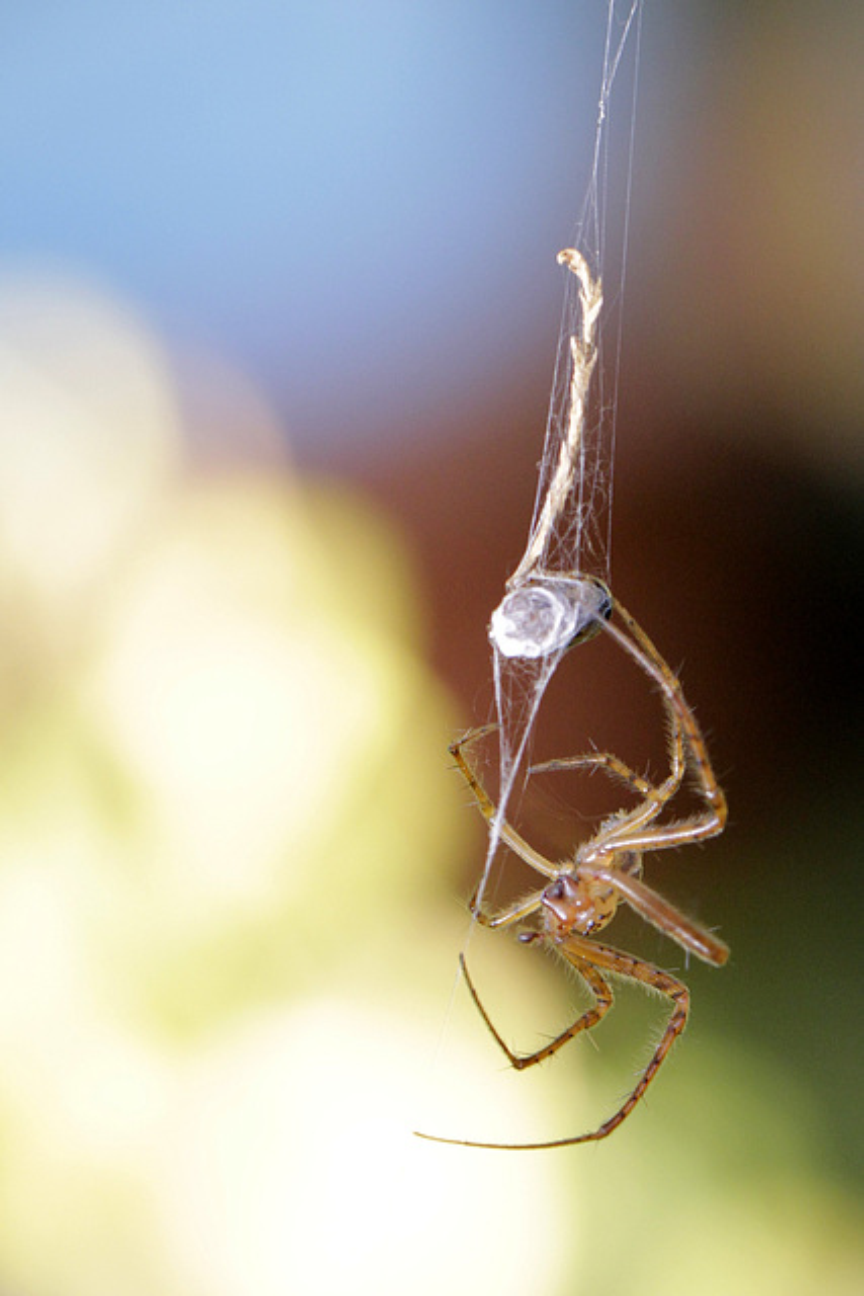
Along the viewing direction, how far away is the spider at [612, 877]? approx. 5.4 centimeters
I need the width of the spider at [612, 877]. approx. 1.2 centimeters
